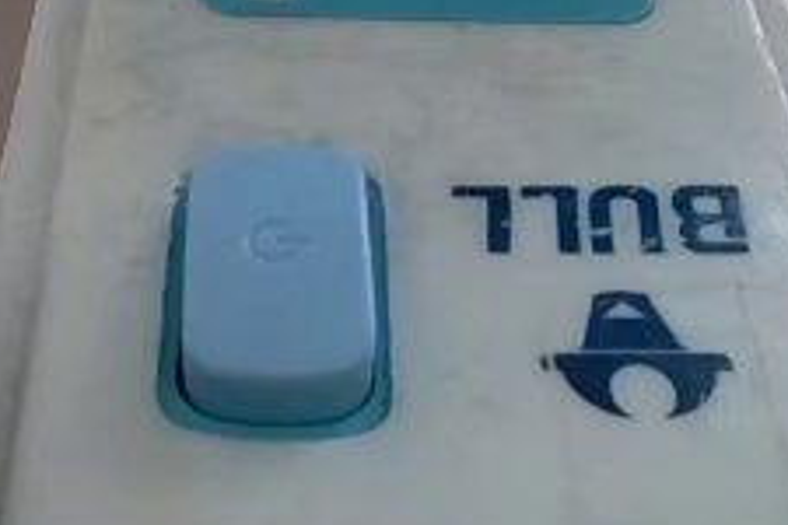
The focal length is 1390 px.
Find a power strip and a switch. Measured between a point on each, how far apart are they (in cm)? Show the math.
Power strip: pixel (646, 516), depth ~ 6.9 cm
Switch: pixel (281, 260), depth ~ 8.0 cm
Gap across the image ~ 2.2 cm
Depth gap = 8.0 - 6.9 = 1.1 cm
Straight-line distance = sqrt(gap across the image**2 + depth gap**2) = sqrt(2.2**2 + 1.1**2) = 2.5 cm
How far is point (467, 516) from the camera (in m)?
0.070
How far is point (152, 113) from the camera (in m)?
0.094
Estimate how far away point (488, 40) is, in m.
0.099
